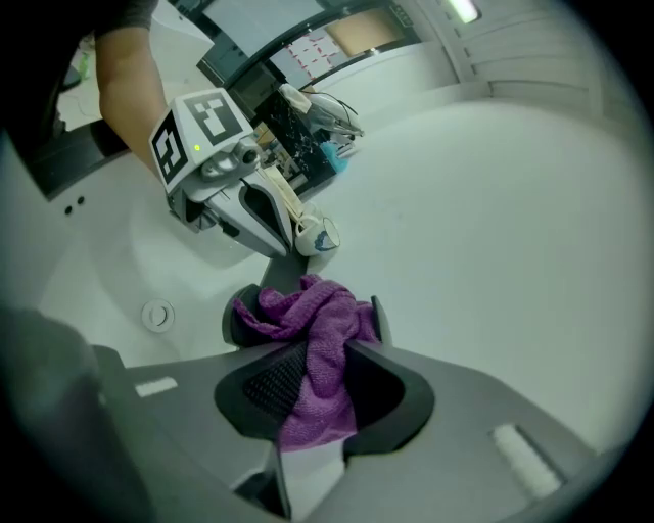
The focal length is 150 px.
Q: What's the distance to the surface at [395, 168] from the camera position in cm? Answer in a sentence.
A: Relative to the camera, the surface at [395, 168] sits at a depth of 50.0 cm.
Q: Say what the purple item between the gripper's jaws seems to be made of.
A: It seems to be made of soft, fuzzy fabric, like towelling.
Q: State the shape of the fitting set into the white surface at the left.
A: It is round, with a ring-like outline.
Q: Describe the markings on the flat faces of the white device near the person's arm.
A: They have black-and-white blocky square patterns, like printed tracking markers.
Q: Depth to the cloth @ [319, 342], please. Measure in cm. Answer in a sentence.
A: Along the camera's viewing axis, the cloth @ [319, 342] is 9.3 cm out.
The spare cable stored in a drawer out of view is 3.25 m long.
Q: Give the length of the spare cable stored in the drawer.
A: 3.25 m
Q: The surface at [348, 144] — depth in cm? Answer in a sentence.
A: From where the picture was taken, the surface at [348, 144] is about 97.8 cm away.
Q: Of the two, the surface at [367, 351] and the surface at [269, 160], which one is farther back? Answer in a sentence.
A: Of the surface at [367, 351] and the surface at [269, 160], the more distant from the viewpoint is the surface at [269, 160].
